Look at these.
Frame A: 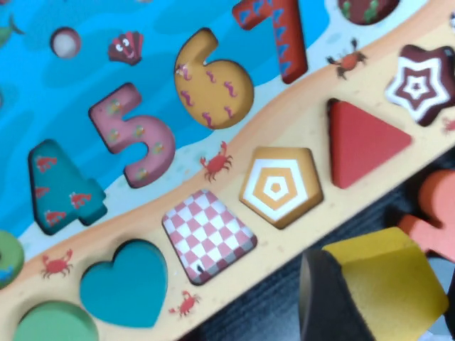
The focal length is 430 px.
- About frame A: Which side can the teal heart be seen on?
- left
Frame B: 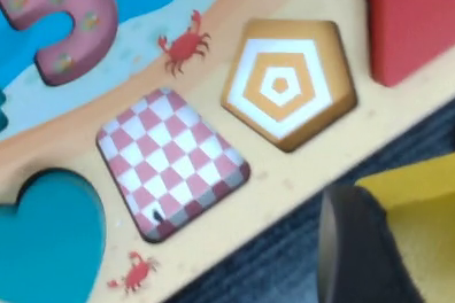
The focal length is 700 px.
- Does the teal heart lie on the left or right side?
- left
